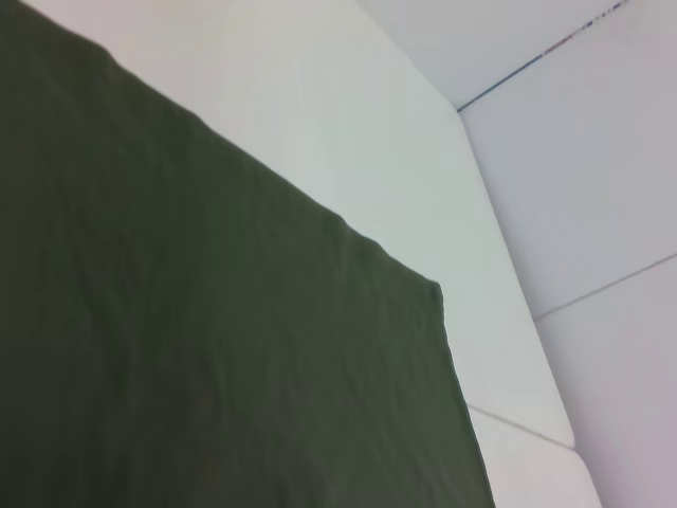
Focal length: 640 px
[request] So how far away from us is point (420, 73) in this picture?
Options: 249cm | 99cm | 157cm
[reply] 99cm
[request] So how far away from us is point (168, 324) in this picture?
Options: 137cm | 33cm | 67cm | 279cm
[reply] 33cm
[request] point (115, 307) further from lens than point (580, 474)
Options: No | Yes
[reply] No
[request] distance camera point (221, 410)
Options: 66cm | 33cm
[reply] 33cm
